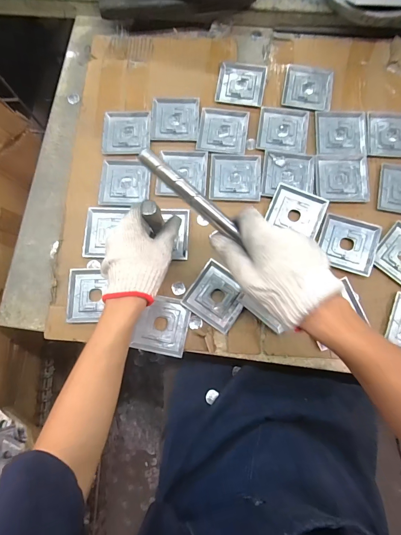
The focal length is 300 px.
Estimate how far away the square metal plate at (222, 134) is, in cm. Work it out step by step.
Opposite edges: (199, 128), (247, 133)
Real size ≈ 9.2 cm
Size in the image = sqrt((247 - 199)^2 + (133 - 128)^2) = 48 px
Depth = focal length * real size / size in the image = 300 * 9.2 / 48 = 57.5 cm
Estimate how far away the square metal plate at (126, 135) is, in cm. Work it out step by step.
Opposite edges: (102, 134), (150, 134)
Real size ≈ 9.2 cm
Size in the image = 150 - 102 = 48 px
Depth = focal length * real size / size in the image = 300 * 9.2 / 48 = 57.5 cm
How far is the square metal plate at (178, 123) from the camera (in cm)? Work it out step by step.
Opposite edges: (151, 120), (198, 120)
Real size ≈ 9.2 cm
Size in the image = 198 - 151 = 47 px
Depth = focal length * real size / size in the image = 300 * 9.2 / 47 = 58.7 cm
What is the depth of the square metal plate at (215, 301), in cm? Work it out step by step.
Opposite edges: (194, 282), (240, 314)
Real size ≈ 9.2 cm
Size in the image = sqrt((240 - 194)^2 + (314 - 282)^2) = 56 px
Depth = focal length * real size / size in the image = 300 * 9.2 / 56 = 49.3 cm
